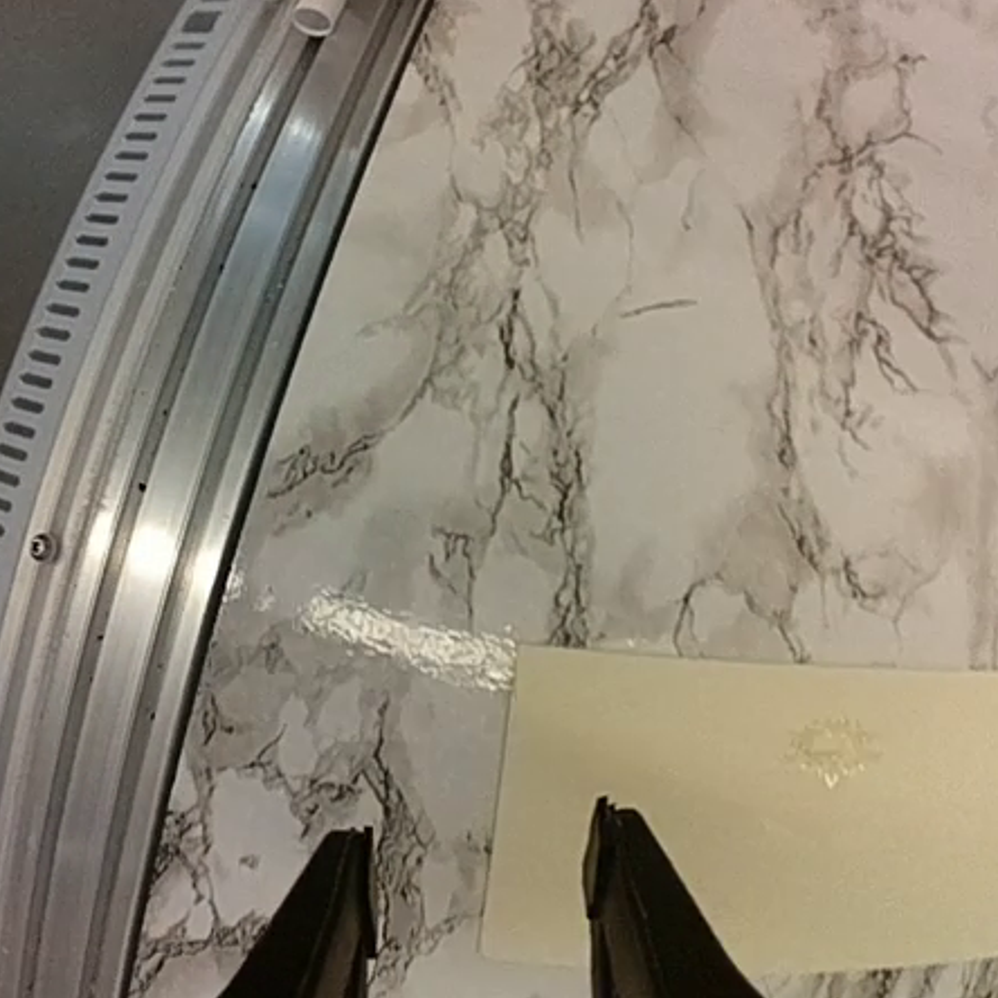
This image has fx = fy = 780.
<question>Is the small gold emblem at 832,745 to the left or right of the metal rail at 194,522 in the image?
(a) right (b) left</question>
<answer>(a) right</answer>
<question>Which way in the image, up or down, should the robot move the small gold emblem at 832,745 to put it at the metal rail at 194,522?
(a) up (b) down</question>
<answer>(a) up</answer>
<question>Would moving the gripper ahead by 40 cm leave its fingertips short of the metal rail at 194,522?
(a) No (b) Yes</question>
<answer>(a) No</answer>
